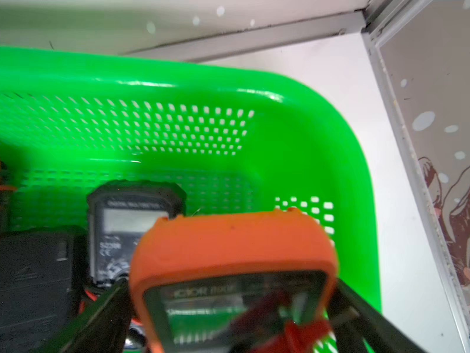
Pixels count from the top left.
| the black meter near (x=127, y=205) left-right offset | left: 0.068m |
| left/right shift for the green basket near (x=84, y=120) | left: 0.101m |
| camera range to the green basket near (x=84, y=120) | 0.138m |
| the black meter near (x=127, y=205) depth value | 0.132m |
